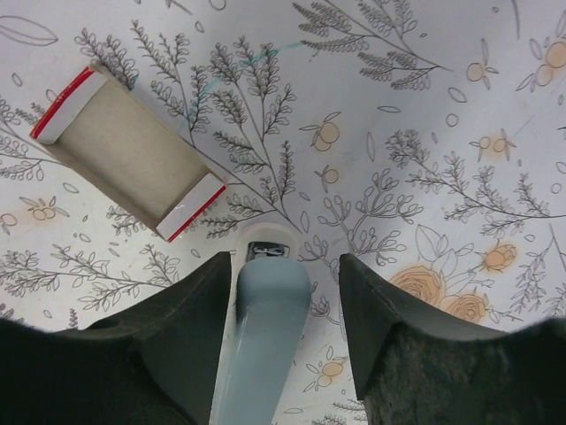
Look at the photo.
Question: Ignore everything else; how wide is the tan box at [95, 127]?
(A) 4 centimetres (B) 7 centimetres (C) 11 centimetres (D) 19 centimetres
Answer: (A) 4 centimetres

